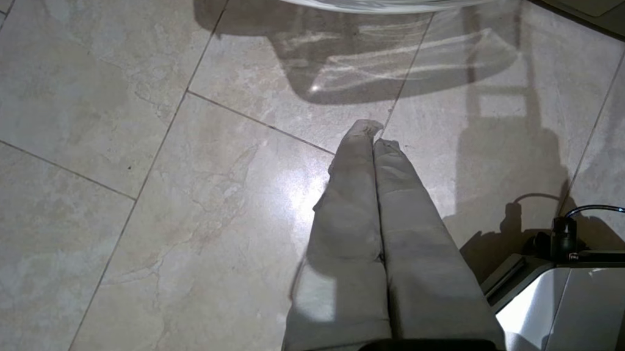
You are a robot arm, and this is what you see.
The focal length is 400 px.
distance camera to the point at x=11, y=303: 72.7 cm
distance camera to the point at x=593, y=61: 67.8 cm
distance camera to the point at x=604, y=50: 67.8 cm
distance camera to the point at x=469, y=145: 68.7 cm
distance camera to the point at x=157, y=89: 72.4 cm
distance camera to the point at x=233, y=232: 70.8 cm
